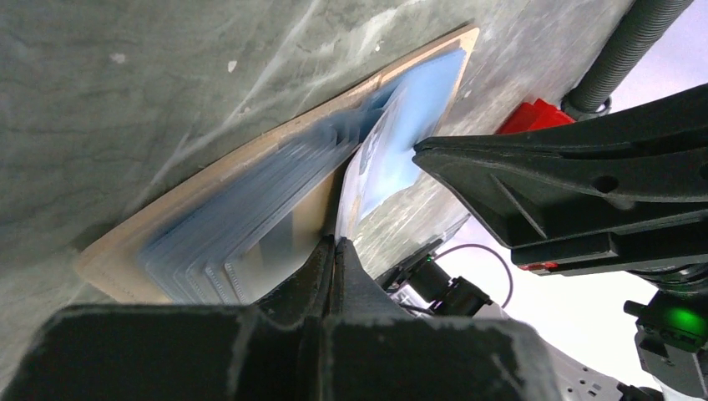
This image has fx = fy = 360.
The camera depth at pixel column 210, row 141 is 9.1 centimetres.
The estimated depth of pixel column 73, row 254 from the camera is 8.4 centimetres.
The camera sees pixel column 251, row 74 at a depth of 8.5 centimetres.
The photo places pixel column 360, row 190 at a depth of 15.2 centimetres.
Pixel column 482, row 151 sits 16.8 centimetres from the camera.
